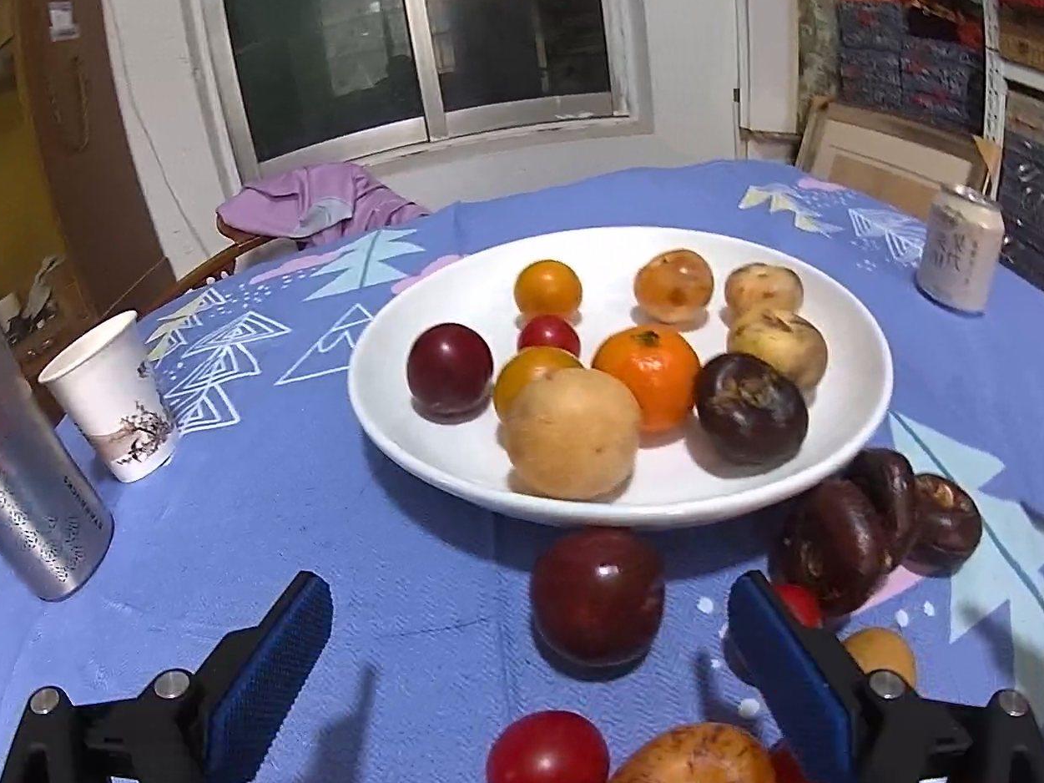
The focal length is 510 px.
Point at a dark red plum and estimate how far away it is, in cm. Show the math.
Position in the image: (596, 598)
Edges: (531, 598), (663, 598)
Size in the image = 663 - 531 = 132 px
Real size ~ 3.6 cm
Depth = focal length * real size / size in the image = 510 * 3.6 / 132 = 13.9 cm
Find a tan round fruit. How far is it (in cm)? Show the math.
Position in the image: (571, 436)
Edges: (499, 434), (640, 434)
Size in the image = 640 - 499 = 141 px
Real size ~ 4.6 cm
Depth = focal length * real size / size in the image = 510 * 4.6 / 141 = 16.6 cm
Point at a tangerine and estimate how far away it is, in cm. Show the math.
Position in the image: (650, 377)
Edges: (623, 330), (686, 419)
Size in the image = sqrt((686 - 623)**2 + (419 - 330)**2) = 109 px
Real size ~ 4.2 cm
Depth = focal length * real size / size in the image = 510 * 4.2 / 109 = 19.7 cm
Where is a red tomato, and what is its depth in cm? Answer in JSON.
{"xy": [546, 770], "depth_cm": 10.0}
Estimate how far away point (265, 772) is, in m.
0.12
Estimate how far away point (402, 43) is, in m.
1.04
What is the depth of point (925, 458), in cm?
18.3
